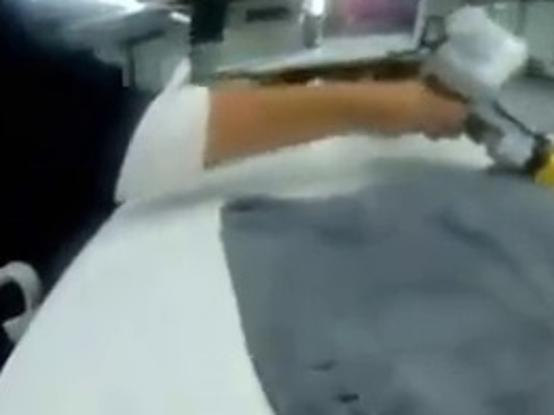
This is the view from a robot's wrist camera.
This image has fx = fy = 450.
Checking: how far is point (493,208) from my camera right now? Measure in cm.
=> about 26 cm
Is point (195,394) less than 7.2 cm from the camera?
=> no
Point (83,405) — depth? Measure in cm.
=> about 18 cm
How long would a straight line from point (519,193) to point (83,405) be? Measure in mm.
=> about 307 mm
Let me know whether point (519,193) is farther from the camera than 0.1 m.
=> yes
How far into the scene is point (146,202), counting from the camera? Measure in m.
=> about 0.47 m
